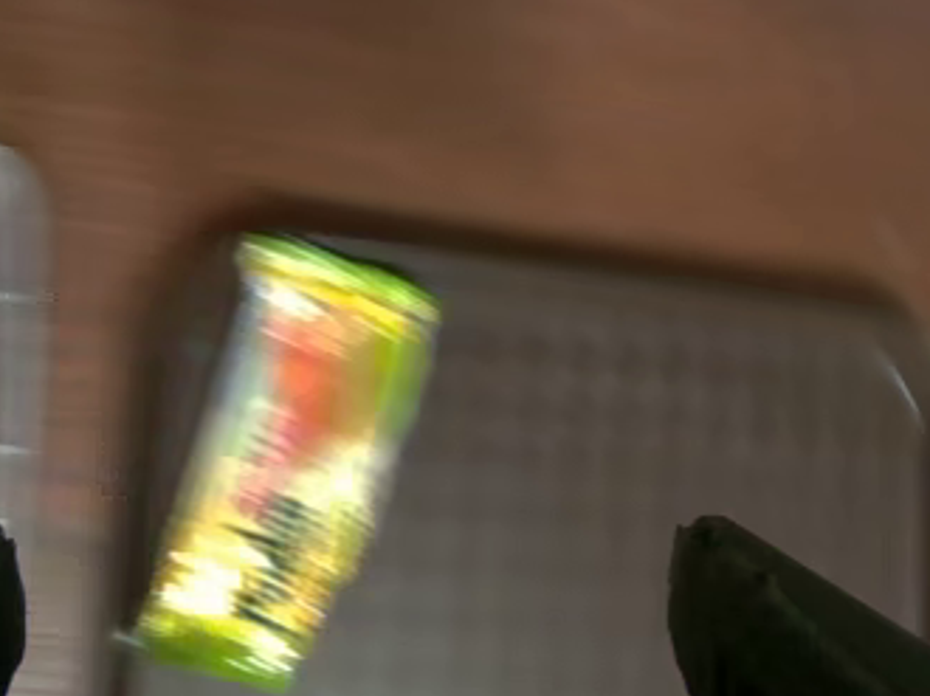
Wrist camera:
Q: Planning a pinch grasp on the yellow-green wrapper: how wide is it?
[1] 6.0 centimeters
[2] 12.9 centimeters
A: 1
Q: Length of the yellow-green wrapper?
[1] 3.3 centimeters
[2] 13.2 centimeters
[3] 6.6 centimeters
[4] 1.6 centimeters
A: 2
